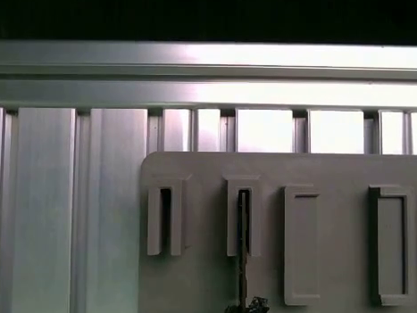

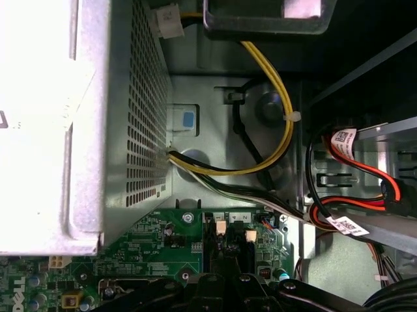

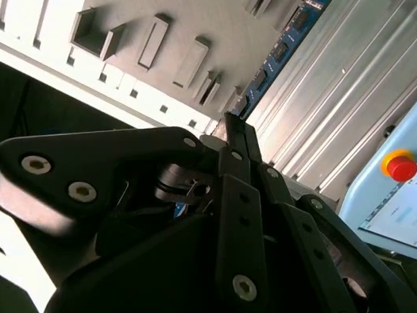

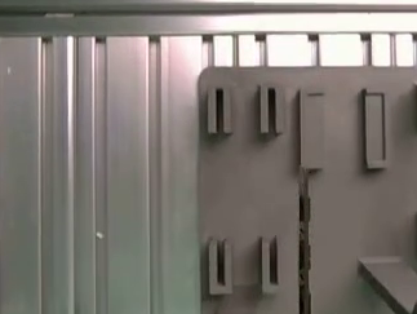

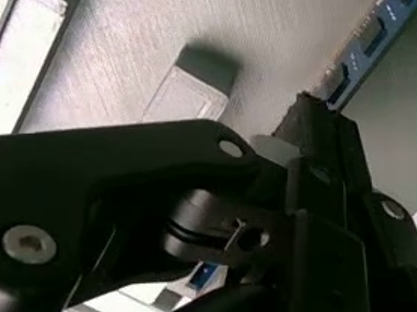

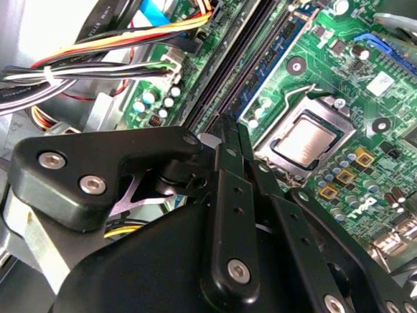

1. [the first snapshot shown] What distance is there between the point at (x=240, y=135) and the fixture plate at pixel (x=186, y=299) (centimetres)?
9.1
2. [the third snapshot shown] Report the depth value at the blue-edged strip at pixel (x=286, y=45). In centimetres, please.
15.6
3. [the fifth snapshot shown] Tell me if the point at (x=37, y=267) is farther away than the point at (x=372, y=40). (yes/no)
No.
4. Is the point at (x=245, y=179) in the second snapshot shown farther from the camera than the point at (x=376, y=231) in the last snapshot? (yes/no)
No.
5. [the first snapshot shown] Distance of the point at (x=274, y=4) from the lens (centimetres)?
99.0
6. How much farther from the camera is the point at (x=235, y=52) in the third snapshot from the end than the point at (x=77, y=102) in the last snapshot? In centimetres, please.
16.8
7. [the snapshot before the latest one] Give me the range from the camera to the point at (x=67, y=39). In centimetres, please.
17.3
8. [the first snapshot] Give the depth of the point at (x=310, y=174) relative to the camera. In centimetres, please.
18.4
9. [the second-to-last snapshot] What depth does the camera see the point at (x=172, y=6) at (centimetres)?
16.4
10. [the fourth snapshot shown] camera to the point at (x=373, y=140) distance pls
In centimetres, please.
35.5
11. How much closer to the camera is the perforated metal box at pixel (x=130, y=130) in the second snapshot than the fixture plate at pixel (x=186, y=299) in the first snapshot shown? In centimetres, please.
10.0
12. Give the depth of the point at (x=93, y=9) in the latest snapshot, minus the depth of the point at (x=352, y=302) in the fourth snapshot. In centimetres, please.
-25.2
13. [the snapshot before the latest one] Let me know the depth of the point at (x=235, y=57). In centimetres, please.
16.9
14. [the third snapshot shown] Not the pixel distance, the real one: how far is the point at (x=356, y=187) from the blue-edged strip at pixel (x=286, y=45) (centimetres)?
28.3
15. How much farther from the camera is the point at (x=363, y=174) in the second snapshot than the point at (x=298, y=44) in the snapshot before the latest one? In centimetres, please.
4.3
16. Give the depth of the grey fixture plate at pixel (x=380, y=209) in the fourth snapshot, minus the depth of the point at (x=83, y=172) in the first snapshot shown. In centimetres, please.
17.2
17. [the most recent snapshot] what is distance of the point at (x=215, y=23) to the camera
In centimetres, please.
16.4
